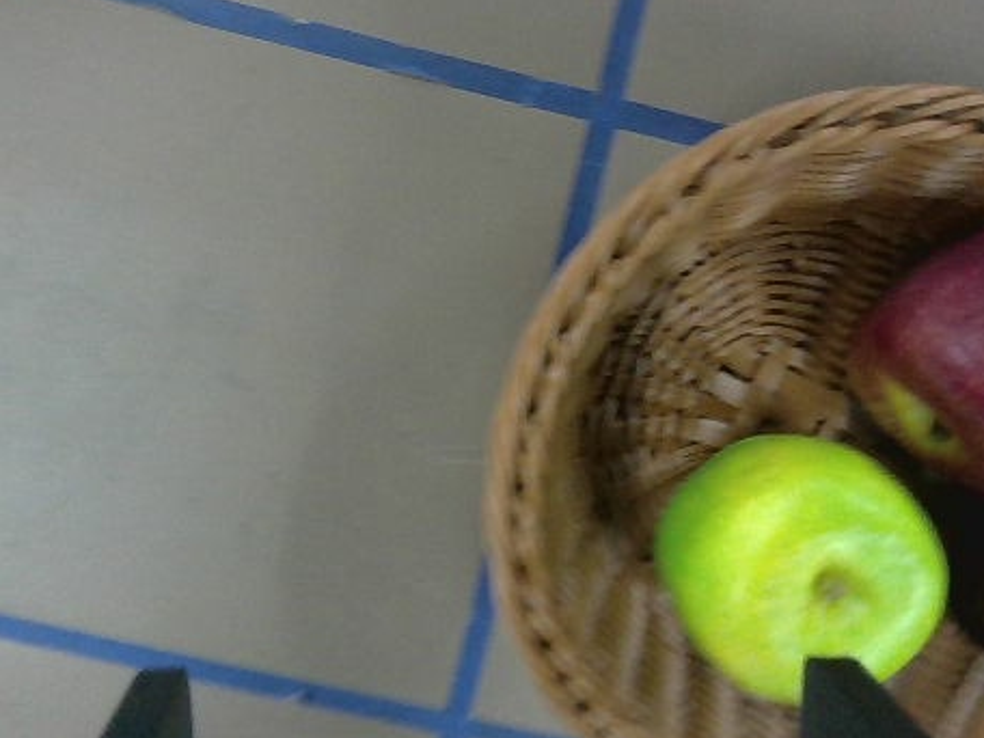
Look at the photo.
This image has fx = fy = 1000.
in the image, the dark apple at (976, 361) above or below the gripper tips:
above
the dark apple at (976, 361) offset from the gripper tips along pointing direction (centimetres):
17
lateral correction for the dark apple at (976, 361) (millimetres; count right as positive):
+167
